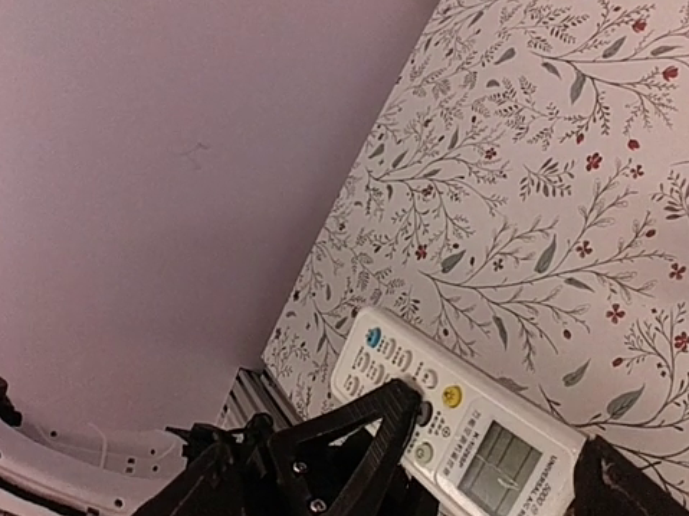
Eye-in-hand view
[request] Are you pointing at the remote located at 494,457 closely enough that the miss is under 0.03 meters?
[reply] Nope
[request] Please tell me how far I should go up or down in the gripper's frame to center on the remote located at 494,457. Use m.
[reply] Down: 0.047 meters
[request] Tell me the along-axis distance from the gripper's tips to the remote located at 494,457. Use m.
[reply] 0.036 meters
